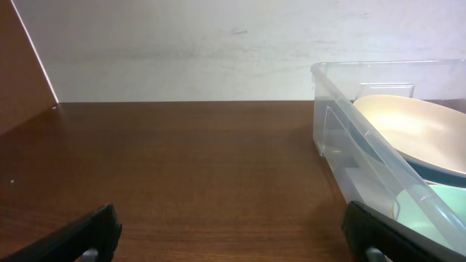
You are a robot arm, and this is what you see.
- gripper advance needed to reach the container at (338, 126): 21 centimetres.
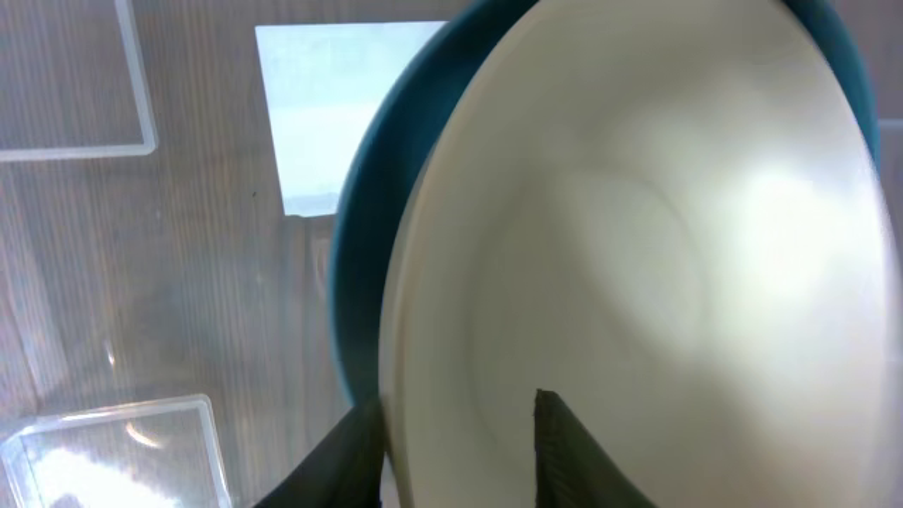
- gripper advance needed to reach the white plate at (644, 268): 9 centimetres.
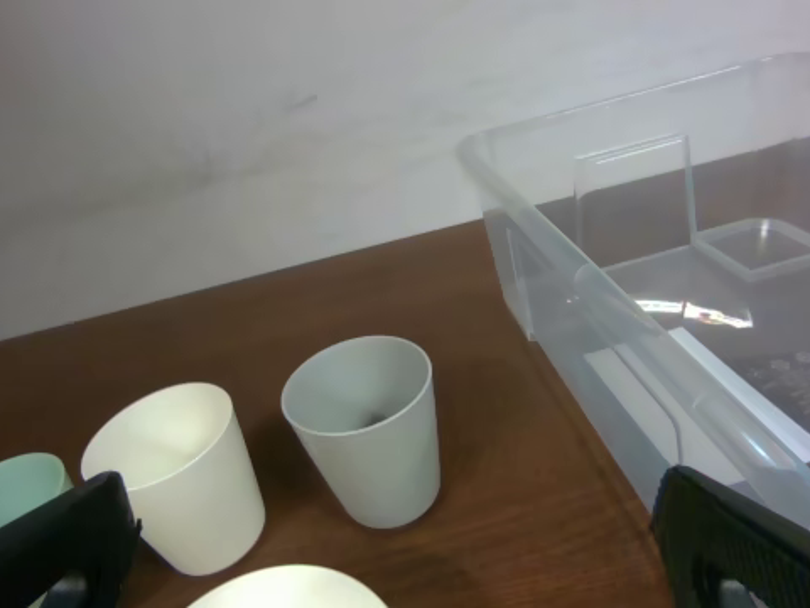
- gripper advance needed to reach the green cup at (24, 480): 14 centimetres.
